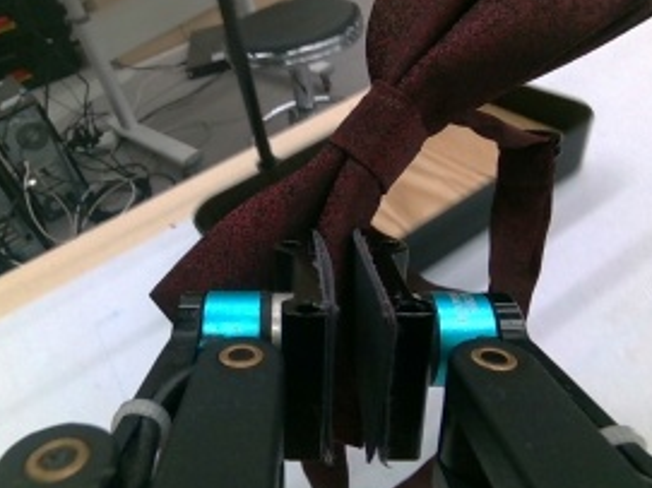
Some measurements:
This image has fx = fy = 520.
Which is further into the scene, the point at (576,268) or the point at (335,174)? point at (576,268)
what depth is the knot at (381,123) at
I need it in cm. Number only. 9.1
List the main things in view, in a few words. Bow tie, gripper, black-rimmed stand or tray, table, stool, cables
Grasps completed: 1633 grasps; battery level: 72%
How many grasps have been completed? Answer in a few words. 1633 grasps
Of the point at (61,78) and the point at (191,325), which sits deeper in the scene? point at (61,78)
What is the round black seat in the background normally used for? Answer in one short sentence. It is normally used for sitting on.
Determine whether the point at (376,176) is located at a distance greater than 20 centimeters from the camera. nope
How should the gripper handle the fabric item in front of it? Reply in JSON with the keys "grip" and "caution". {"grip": "close gently on a layer of the fabric", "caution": "avoid pulling hard or snagging the loose strap"}
